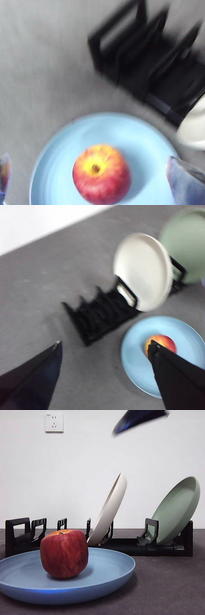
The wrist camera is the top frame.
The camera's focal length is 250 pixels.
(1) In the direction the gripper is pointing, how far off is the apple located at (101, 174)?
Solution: About 12.9 cm
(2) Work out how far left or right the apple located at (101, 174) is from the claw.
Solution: 1.4 cm right
